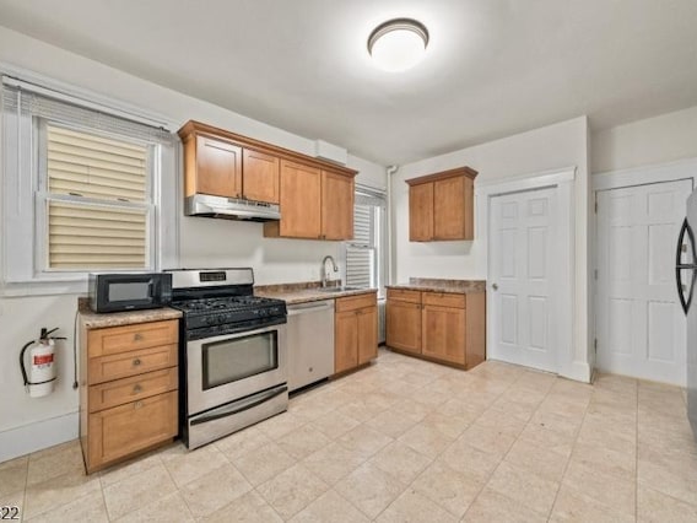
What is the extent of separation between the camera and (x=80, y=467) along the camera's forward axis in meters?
1.99

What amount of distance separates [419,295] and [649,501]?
2570mm

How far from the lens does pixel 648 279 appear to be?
3341 mm

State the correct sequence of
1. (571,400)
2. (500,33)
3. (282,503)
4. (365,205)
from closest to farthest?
1. (282,503)
2. (500,33)
3. (571,400)
4. (365,205)

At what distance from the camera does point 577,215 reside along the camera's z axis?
3365mm

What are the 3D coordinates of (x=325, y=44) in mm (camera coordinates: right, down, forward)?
(-156, -1484, 2189)

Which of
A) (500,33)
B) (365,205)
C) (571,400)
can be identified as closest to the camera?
(500,33)

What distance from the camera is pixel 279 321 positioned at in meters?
2.72

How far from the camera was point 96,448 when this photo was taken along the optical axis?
187cm

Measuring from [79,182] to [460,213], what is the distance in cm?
377

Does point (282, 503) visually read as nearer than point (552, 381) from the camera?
Yes

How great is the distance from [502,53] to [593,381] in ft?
10.7

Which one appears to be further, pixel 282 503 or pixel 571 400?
pixel 571 400

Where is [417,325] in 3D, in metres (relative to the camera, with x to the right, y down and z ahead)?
(0.87, 0.81, 4.03)

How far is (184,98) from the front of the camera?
285 cm

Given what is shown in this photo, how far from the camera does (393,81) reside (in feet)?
8.63

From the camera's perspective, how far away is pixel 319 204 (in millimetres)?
3593

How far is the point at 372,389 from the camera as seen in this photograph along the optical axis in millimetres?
3142

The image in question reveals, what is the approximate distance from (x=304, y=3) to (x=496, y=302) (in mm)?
3636

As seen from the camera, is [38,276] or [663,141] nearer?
[38,276]

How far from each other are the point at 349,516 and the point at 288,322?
62.9 inches

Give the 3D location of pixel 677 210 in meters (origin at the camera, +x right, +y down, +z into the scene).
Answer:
(3.26, -0.50, 3.19)

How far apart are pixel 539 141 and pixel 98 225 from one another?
4.38 metres
